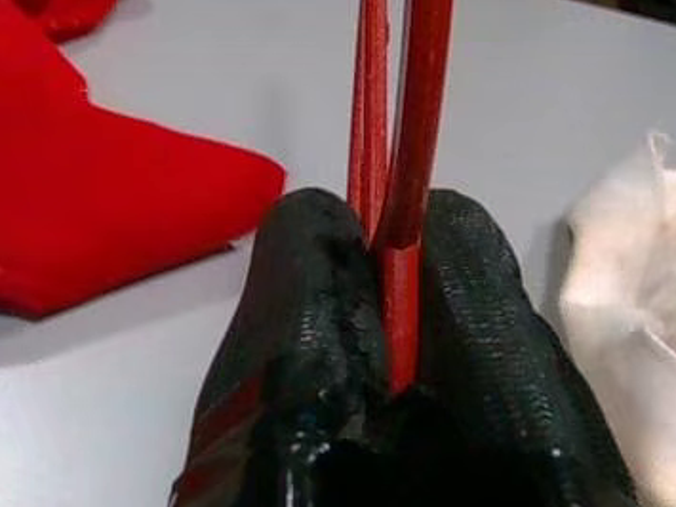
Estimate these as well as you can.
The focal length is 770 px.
Which of the spot at (475, 300) and the spot at (39, 199) is at the front, depth-wise? The spot at (475, 300).
Tell me how far into the scene the spot at (84, 433) sits, measured from the camera. Measure in inches. Roughly is fine. Write numbers in words. Eight inches.
Which one's further back, the spot at (284, 235) or the spot at (231, 153)? The spot at (231, 153).
distance camera the spot at (212, 105)
Measure in inches. Roughly is fine. Write numbers in words. Fifteen inches.
how far away is the spot at (197, 73) from the spot at (231, 153)
Measure in inches. Roughly is fine. Write numbers in words. Six inches.
From the camera, how far is the spot at (197, 73)? Measure in inches. Roughly is fine. Write numbers in words. Sixteen inches.
